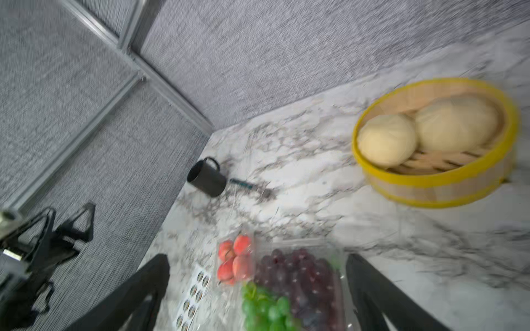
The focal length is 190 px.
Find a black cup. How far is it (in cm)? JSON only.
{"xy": [205, 177], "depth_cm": 55.7}
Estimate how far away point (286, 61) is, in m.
0.552
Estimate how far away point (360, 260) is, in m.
0.092
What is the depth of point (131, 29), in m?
0.643
